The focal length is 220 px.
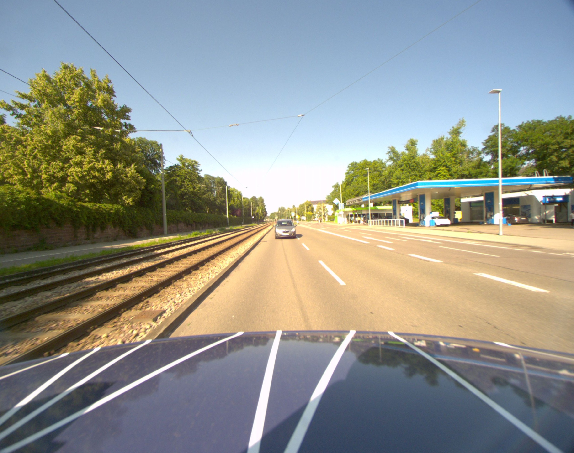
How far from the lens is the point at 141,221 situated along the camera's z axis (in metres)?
20.7

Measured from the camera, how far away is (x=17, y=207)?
34.3ft

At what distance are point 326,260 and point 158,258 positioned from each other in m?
8.09

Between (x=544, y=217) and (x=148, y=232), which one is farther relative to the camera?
(x=544, y=217)

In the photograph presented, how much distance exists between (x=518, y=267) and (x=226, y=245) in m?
14.3

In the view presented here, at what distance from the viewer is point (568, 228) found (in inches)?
869

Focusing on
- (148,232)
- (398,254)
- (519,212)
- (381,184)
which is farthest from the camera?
(381,184)

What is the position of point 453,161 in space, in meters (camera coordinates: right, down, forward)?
(37.88, -14.98, 50.80)

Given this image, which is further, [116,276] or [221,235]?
[221,235]

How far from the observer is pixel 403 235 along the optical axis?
20829mm

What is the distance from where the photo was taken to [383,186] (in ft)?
238

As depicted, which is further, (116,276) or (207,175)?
(207,175)

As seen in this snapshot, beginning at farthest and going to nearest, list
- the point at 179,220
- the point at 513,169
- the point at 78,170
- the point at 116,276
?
the point at 513,169, the point at 179,220, the point at 78,170, the point at 116,276

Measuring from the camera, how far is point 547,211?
1150 inches

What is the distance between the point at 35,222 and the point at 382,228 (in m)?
32.9

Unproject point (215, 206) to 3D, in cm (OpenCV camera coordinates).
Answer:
(-1997, -553, 5888)

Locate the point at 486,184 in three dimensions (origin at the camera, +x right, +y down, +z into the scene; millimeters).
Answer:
(22587, -4836, 25434)

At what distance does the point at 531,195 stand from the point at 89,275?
152 ft

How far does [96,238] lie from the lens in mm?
15889

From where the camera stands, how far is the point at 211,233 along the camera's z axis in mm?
26479

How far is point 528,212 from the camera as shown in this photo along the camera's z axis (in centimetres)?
3096

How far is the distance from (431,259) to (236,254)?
8.27 meters

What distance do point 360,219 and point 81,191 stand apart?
4895 cm
